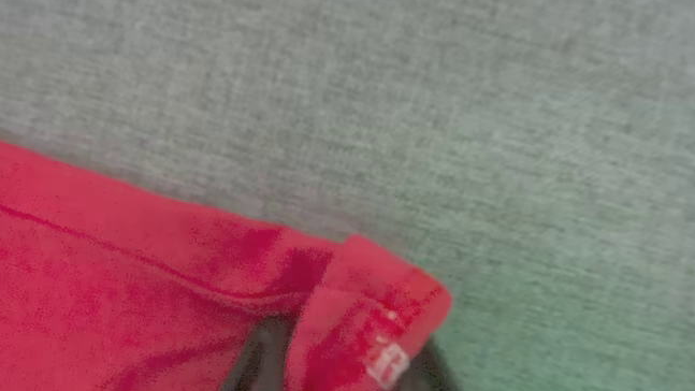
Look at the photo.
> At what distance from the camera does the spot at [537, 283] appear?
96 mm
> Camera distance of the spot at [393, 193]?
97 mm
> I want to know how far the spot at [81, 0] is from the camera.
101 mm
